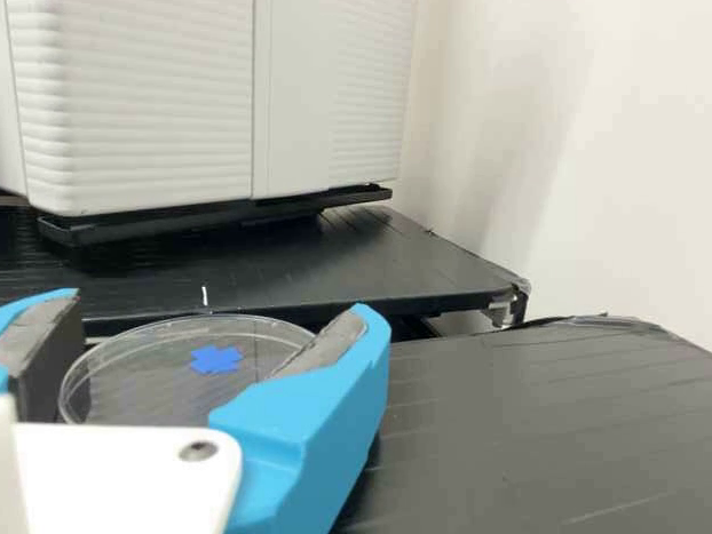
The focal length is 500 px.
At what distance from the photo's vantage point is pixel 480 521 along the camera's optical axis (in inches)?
5.37

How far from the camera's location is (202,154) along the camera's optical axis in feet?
1.053

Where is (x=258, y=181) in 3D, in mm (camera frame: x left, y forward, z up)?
(70, 359, 62)

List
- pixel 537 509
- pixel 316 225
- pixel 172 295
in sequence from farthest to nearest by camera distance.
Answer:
1. pixel 316 225
2. pixel 172 295
3. pixel 537 509

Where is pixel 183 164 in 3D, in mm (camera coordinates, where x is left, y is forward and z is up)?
(107, 313, 64)

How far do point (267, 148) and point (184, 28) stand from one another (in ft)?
0.300

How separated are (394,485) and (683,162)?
0.257m

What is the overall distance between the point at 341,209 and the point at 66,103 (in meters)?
0.283

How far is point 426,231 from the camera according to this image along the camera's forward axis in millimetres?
450

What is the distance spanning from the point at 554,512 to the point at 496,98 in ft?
1.164

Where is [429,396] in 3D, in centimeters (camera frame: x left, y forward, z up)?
(-2.8, 19.1, -5.0)

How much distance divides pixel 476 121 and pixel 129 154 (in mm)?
291

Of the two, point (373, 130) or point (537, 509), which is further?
point (373, 130)

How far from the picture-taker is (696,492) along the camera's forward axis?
0.502ft

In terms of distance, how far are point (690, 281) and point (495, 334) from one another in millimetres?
131

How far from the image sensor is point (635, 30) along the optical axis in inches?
12.17

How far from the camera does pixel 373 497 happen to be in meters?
0.141

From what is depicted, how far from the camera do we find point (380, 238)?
1.370ft

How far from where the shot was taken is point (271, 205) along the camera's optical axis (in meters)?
0.384

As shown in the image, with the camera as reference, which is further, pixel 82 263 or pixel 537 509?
pixel 82 263

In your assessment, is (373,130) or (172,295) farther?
(373,130)

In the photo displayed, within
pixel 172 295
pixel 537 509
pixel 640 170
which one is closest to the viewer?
pixel 537 509

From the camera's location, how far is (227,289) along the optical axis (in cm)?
29.1
